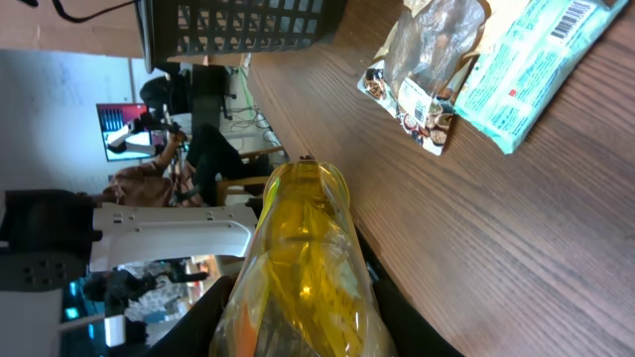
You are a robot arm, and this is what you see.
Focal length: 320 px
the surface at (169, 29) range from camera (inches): 15.0
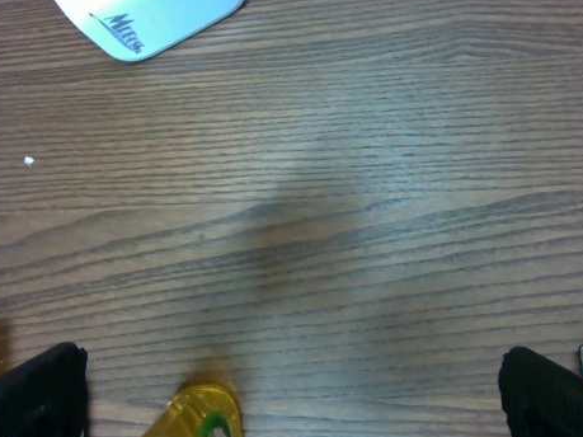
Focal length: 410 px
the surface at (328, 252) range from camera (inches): 9.6
